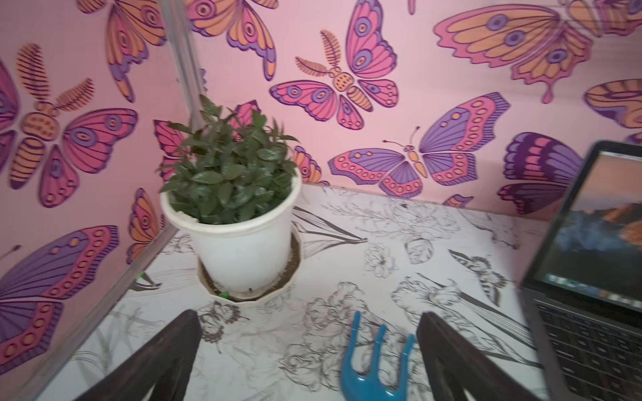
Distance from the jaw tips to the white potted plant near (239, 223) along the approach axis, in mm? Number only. 130
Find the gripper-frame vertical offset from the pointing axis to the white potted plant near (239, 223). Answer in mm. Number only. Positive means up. -37
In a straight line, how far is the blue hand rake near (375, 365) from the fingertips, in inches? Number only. 8.9
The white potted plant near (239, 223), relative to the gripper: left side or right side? left
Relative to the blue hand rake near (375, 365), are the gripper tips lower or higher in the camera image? higher
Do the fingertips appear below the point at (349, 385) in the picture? no
